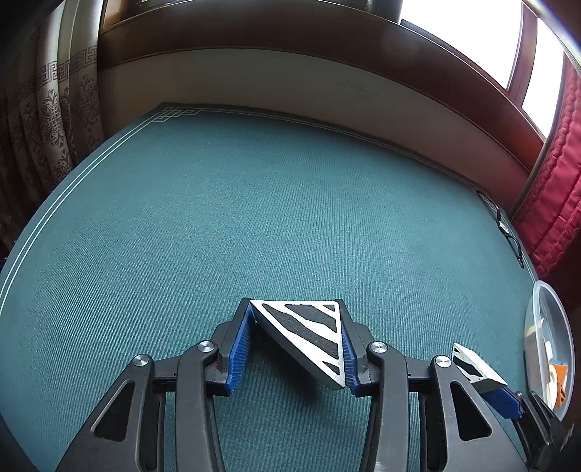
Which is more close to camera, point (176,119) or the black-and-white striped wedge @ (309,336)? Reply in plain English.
Looks like the black-and-white striped wedge @ (309,336).
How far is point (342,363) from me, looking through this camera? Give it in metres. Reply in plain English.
Close to 0.08 m.
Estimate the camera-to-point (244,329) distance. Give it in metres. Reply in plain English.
It's about 0.10 m away.
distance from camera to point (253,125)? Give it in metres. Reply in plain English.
It's 0.30 m away.
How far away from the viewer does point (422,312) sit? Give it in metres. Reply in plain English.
It's about 0.15 m away.
